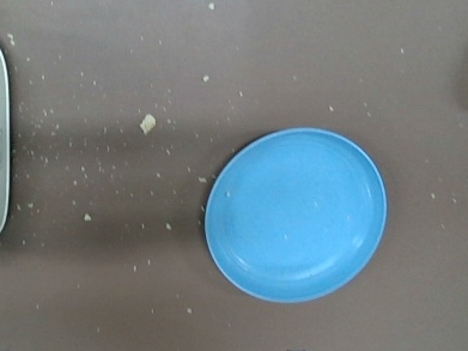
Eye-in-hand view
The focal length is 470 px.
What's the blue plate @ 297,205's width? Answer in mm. It's about 197 mm across.
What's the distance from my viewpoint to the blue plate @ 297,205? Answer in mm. Around 514 mm.
